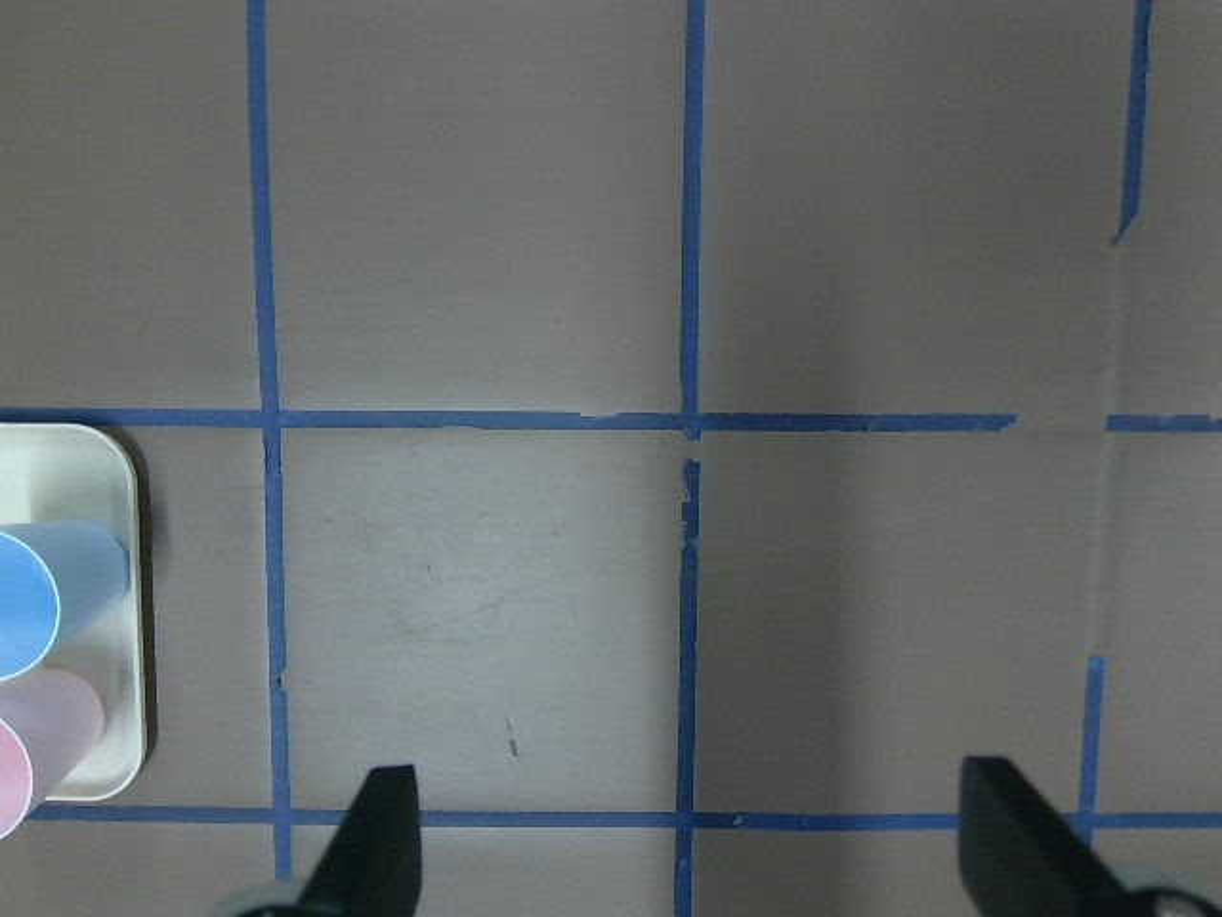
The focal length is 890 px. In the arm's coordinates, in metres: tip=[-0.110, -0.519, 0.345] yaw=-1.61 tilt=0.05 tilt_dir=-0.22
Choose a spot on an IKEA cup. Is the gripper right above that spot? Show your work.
IKEA cup: at (62, 568)
Where the gripper would land: (637, 523)
Error right in the picture ≈ -0.290 m
Error up in the picture ≈ -0.008 m
Picture right, in the arm's axes = (cos(yaw), sin(yaw)) = (cos(-1.61), sin(-1.61)) = (-0.039, -0.999)
Picture up, in the arm's axes = (-sin(yaw), cos(yaw)) = (0.999, -0.039)
Move = error right × picture right + error up × picture up = -0.290 × (-0.039, -0.999) + (-0.008) × (0.999, -0.039) = (0.003, 0.290) m
Goal = tip + move = (-0.110, -0.519) + (0.003, 0.290) = (-0.107, -0.229) m
Distance to move = √(0.003² + 0.290²) = 0.290 m
Lined up (within 0.02 m)? 0.290 ≥ 0.02, so no
